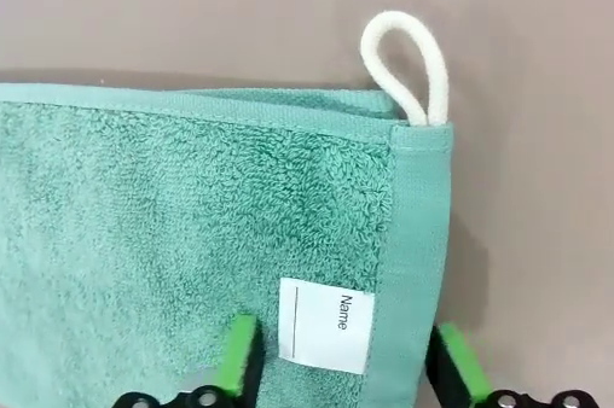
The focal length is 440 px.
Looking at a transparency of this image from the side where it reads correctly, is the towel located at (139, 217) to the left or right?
left
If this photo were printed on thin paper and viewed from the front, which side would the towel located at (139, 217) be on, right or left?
left
